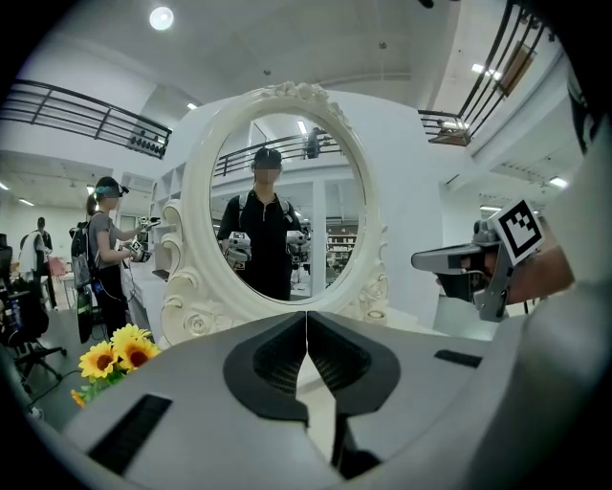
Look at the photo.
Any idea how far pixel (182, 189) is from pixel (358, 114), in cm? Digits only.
108.0
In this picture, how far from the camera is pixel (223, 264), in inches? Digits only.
9.8
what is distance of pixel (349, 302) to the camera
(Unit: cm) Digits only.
39.4
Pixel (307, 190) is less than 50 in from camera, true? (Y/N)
N
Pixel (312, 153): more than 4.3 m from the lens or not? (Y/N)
N
